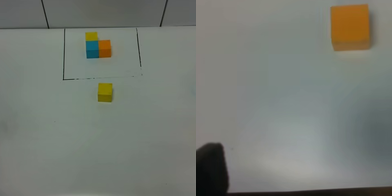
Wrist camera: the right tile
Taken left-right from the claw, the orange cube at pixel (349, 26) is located 0.6 inches right.
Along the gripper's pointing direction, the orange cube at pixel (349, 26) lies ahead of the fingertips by 8.1 inches.
